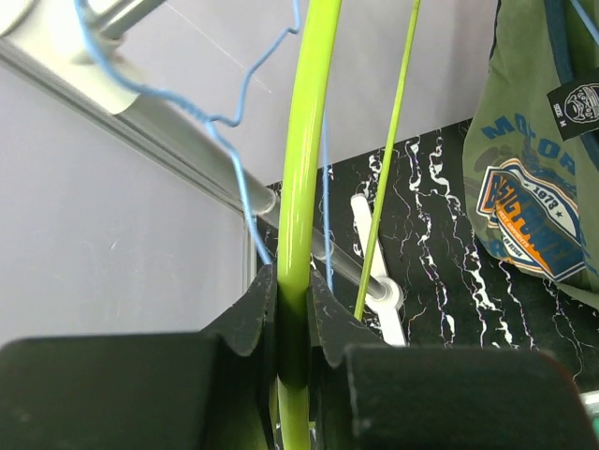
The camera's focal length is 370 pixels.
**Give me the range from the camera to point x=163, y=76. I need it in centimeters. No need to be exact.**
52 centimeters

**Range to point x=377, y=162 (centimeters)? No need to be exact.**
69 centimeters

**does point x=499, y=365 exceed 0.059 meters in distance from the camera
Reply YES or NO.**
NO

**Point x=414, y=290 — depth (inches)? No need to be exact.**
23 inches

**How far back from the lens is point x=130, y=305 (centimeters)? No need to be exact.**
54 centimeters

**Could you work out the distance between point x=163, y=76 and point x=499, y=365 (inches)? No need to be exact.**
23 inches

